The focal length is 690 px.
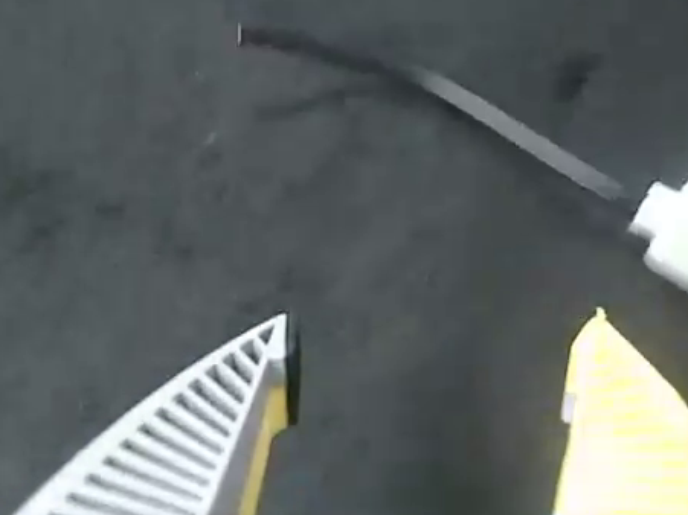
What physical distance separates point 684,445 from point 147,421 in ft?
0.230

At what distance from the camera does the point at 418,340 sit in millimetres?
188

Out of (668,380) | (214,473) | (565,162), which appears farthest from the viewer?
(565,162)

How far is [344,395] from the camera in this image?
0.184 meters

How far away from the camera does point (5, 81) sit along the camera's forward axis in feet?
0.725

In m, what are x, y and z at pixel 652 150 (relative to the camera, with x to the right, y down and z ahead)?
(0.091, -0.032, 0.207)

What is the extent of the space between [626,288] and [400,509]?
0.276 ft

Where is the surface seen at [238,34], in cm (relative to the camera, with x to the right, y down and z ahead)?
(-3.5, -7.4, 22.5)

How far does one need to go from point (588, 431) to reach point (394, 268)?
108 millimetres

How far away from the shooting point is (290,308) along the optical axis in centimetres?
19.3

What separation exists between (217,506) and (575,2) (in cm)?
20.3

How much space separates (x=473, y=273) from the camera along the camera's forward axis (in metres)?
0.195

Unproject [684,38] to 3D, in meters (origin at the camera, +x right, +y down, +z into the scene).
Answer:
(0.109, -0.070, 0.221)

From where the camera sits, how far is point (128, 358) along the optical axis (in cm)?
19.0

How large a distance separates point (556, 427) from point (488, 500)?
0.98 inches

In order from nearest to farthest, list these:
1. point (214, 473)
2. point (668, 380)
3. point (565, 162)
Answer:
point (214, 473)
point (668, 380)
point (565, 162)

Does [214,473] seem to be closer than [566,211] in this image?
Yes

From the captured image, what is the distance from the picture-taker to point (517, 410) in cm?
18.2

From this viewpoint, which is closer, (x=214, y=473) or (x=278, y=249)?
(x=214, y=473)

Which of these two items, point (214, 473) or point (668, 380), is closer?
point (214, 473)

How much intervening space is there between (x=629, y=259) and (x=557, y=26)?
81mm

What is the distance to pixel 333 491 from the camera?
177 millimetres

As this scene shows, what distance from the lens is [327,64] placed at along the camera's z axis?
0.722ft
